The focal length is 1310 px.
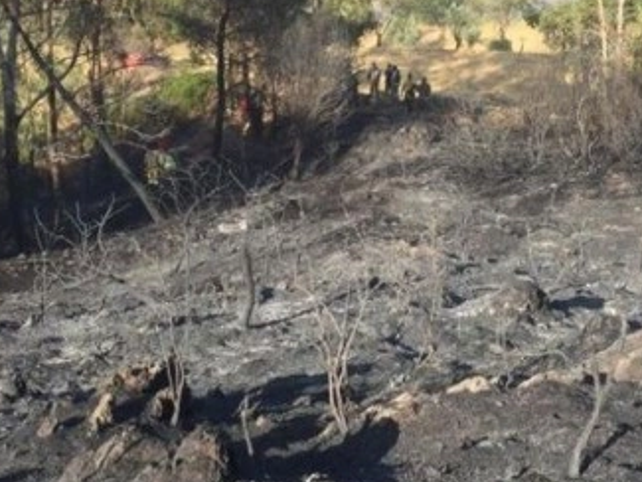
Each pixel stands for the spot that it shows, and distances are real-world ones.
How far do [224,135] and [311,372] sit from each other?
1351 cm

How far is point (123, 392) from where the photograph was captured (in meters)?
8.77

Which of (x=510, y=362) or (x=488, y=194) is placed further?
(x=488, y=194)

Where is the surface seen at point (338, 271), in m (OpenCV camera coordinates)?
(0.17, 0.30, 12.77)

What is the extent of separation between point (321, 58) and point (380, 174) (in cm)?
393

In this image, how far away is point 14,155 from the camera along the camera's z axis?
17836 mm

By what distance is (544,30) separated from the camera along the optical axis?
24.9 metres

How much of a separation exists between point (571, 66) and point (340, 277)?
7.67 metres

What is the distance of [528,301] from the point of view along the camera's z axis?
35.5 feet

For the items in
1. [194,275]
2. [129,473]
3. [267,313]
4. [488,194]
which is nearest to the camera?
[129,473]

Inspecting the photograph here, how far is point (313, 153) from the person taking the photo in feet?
68.8

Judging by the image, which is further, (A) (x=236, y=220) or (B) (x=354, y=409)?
(A) (x=236, y=220)

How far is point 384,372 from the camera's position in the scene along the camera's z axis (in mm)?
9766

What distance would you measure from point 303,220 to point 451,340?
558 centimetres

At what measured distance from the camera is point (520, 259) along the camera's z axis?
43.2 ft

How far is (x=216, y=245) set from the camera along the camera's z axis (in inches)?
596

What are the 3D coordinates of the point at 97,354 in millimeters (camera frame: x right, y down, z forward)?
(-1811, 922, 10658)

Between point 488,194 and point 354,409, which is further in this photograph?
point 488,194

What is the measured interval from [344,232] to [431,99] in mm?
8618

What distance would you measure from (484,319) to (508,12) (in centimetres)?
2990

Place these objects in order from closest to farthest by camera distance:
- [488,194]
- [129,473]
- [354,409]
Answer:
[129,473] < [354,409] < [488,194]

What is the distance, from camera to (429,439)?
7.94 metres

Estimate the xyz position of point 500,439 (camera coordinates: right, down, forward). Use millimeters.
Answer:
(1086, 1198, 7895)
